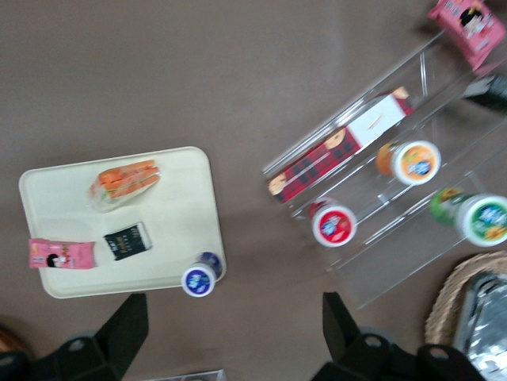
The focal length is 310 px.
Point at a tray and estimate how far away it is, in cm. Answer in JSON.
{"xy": [177, 209], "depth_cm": 58.3}
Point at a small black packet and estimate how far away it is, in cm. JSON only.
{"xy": [129, 241], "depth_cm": 56.9}
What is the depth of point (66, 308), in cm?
62.8
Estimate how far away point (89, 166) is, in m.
0.580
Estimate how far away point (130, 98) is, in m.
0.560
